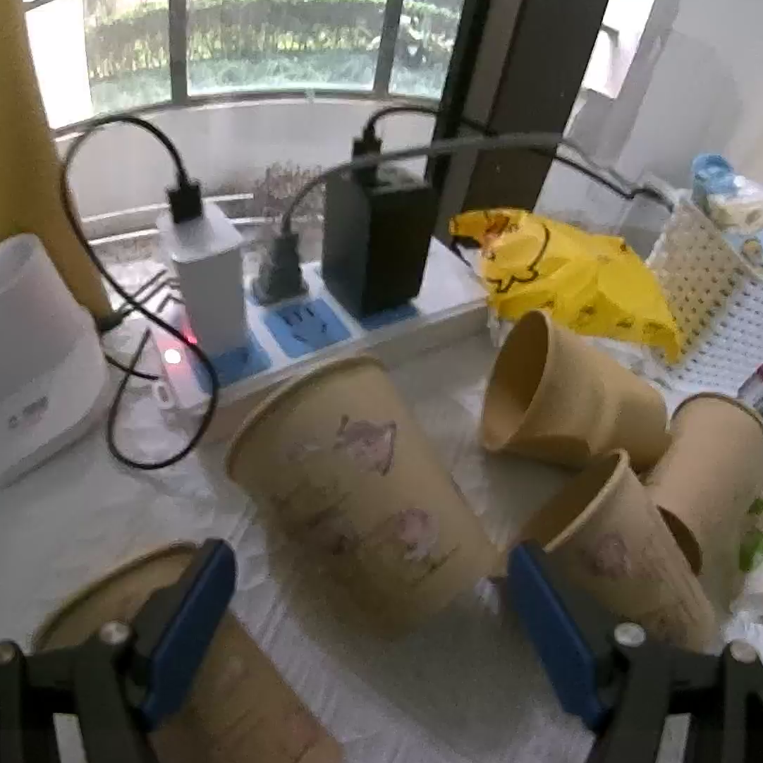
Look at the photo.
If I'm looking through this camera, how far away is the plain cup seen at (563, 396)? Tell me briefly.
Answer:
About 158 mm.
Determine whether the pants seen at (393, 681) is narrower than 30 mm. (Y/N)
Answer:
This photo doesn't show any pants.
Locate a power strip and estimate the distance from the camera (mm).
Answer:
(302, 326), 203 mm
40 mm wide hole, the printed tan cup seen at (365, 495) pass or not
(Y/N)
Answer:
N
